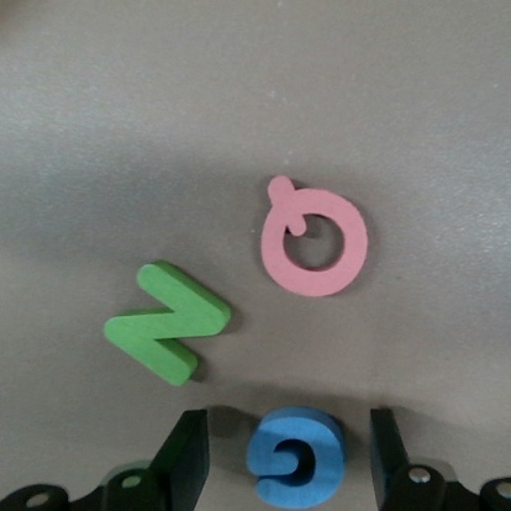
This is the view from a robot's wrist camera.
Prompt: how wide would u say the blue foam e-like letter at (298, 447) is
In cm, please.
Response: I'd put it at 3.1 cm.

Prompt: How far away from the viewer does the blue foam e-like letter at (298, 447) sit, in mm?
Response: About 155 mm.

